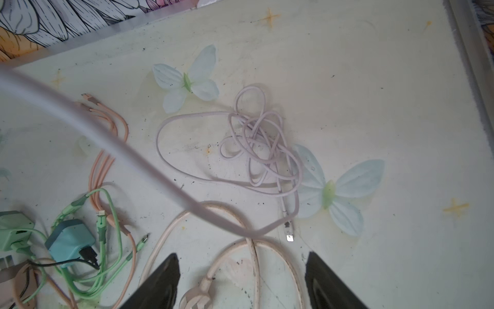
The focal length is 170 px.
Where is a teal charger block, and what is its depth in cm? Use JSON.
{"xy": [71, 237], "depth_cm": 23.4}
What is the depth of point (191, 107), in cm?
25.2
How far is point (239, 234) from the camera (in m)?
0.216
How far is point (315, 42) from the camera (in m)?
0.230
